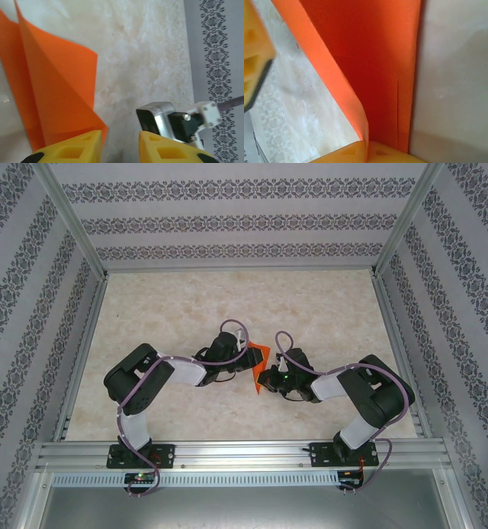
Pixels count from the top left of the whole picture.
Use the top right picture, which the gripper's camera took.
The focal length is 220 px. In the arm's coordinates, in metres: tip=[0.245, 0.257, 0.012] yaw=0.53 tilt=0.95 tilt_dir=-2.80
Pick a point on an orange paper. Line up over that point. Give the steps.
Orange paper: pixel (371, 19)
Where the gripper would land: (376, 147)
Gap right in the image ≈ 0.003 m
Gap up in the image ≈ 0.057 m
Image right, in the arm's axes = (cos(yaw), sin(yaw)) = (cos(0.53), sin(0.53)) = (0.863, 0.506)
Image up, in the arm's axes = (-sin(yaw), cos(yaw)) = (-0.506, 0.863)
Move = gap right · image right + gap up · image up = 0.003 · (0.863, 0.506) + 0.057 · (-0.506, 0.863) = (-0.026, 0.051) m
Target = tip + move = (0.245, 0.257) + (-0.026, 0.051) = (0.219, 0.308) m
Length of the move = √((-0.026)² + 0.051²) = 0.057 m
Already lined up (within 0.02 m)? 0.057 ≥ 0.02, so no
